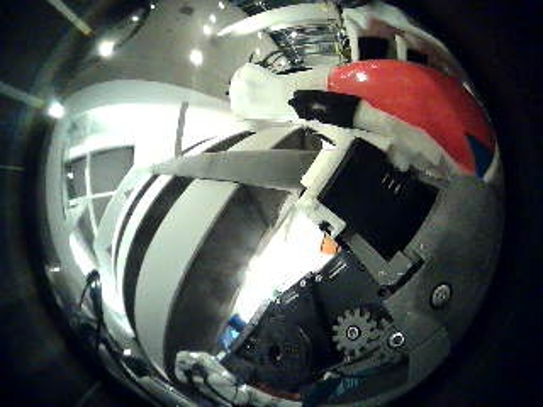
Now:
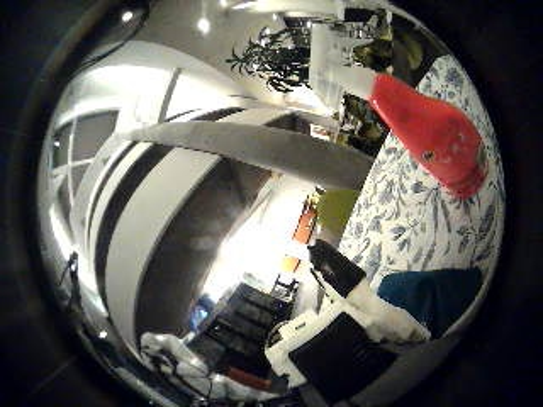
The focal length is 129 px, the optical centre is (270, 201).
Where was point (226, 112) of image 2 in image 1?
[238, 138]
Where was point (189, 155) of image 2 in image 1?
[209, 184]
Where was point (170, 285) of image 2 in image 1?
[201, 307]
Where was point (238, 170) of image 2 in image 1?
[258, 197]
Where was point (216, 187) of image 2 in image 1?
[239, 213]
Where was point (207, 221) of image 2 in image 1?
[233, 244]
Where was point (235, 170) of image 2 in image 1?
[255, 197]
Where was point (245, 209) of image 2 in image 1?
[268, 228]
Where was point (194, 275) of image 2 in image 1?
[224, 296]
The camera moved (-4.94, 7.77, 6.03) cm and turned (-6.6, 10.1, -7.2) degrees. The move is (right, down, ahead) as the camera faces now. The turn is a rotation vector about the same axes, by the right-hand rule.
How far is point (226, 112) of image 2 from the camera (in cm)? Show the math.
In image 1: (238, 138)
Lens distortion: too large to triangulate
Depth: about 383.6 cm
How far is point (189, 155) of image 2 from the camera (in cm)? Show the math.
In image 1: (209, 184)
Lens distortion: too large to triangulate
Depth: about 202.8 cm
